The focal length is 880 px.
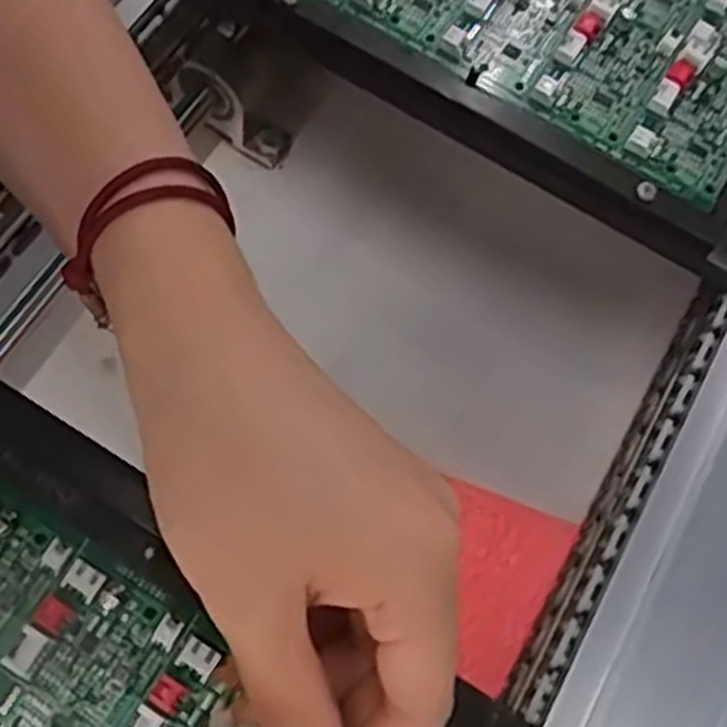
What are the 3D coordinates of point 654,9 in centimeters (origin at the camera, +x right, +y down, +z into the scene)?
(10.7, -13.2, 33.4)

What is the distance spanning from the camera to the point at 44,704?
0.241 m

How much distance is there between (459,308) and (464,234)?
3.9 cm

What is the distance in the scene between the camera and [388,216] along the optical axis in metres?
0.414

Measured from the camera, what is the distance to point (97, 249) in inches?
7.97

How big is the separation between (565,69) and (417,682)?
230mm

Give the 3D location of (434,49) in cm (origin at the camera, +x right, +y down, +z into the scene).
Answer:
(2.6, -11.6, 32.4)

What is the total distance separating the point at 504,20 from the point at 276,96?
0.115 metres

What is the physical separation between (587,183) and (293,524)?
0.576 feet

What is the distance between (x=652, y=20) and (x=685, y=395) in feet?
0.468

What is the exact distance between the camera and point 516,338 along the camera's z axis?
0.406 meters

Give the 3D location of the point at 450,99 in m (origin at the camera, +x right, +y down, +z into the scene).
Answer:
(0.030, -0.094, 0.315)

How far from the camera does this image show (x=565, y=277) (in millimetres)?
411

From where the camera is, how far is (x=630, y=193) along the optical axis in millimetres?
303

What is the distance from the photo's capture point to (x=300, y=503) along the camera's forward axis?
18.9 centimetres

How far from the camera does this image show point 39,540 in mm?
255

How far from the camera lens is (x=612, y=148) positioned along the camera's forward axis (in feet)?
1.052

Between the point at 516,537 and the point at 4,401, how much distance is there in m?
0.209
